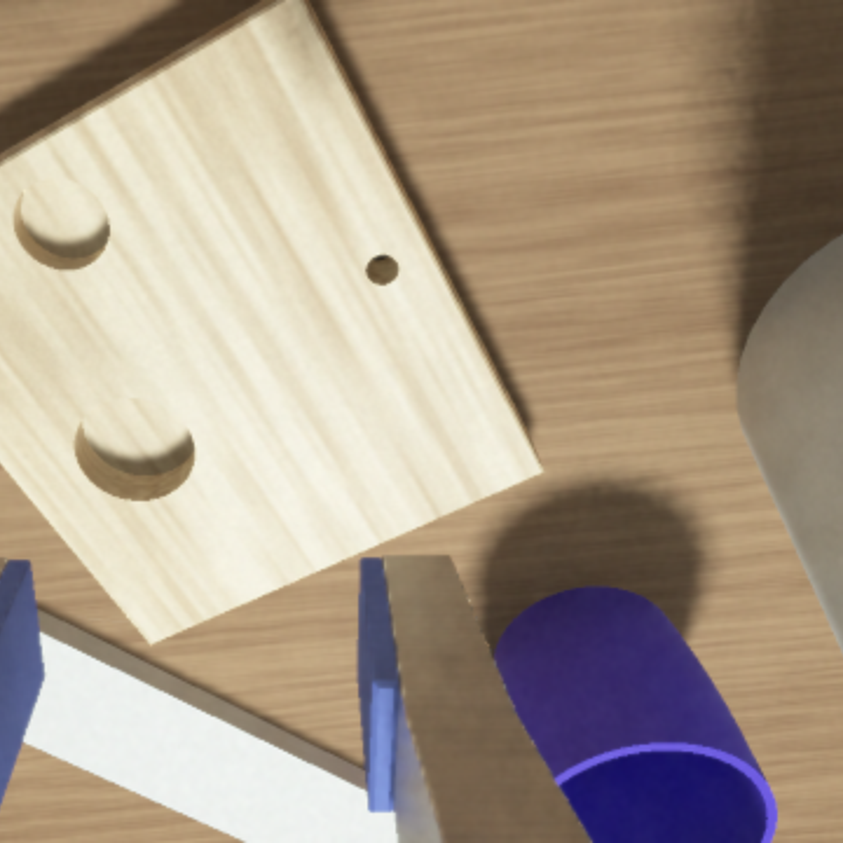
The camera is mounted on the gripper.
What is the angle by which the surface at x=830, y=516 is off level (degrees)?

83

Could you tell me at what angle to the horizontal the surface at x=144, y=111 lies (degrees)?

0

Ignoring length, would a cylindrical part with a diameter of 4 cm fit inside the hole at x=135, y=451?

no

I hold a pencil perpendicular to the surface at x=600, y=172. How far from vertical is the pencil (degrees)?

0

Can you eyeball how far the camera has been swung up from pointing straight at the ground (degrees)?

30

